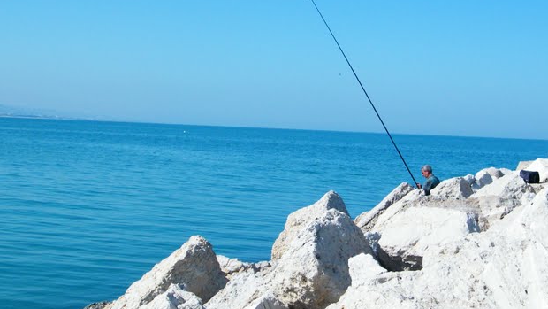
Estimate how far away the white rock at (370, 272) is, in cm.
474.2
